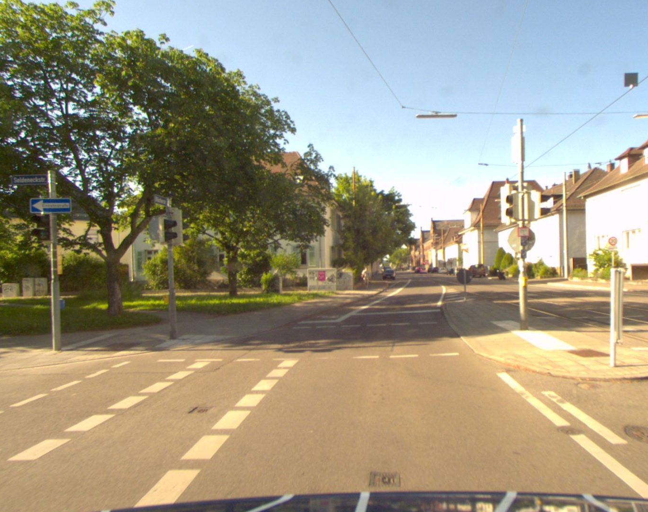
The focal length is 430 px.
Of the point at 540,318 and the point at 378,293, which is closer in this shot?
the point at 540,318

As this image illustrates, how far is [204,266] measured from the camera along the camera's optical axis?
1456 inches

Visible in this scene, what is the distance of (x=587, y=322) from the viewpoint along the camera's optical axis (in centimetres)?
1096

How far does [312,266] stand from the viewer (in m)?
35.7

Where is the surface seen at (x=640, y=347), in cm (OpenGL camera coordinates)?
(605, -174, -761)

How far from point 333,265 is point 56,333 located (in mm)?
27140

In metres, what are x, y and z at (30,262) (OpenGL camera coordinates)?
(-22.48, -0.59, -36.16)

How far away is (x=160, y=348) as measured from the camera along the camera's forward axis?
1009 centimetres

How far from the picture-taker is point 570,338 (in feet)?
28.2

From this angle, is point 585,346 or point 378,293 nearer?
point 585,346

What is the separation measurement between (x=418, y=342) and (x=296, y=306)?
1049cm

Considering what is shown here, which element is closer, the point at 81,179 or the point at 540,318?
the point at 540,318

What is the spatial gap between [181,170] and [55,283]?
29.7 meters

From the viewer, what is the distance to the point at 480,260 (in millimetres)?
73517

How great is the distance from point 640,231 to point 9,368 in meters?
35.5

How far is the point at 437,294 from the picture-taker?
2338cm

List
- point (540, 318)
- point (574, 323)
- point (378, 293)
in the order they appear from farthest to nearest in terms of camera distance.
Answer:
point (378, 293) → point (540, 318) → point (574, 323)

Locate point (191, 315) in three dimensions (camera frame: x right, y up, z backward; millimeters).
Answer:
(-4605, -2152, -15966)

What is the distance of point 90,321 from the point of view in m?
13.4

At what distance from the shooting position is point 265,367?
7.80m

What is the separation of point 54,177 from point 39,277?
24.9 metres

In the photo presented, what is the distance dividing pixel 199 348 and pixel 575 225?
44027 millimetres

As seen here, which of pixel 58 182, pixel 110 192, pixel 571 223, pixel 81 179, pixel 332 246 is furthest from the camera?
pixel 571 223
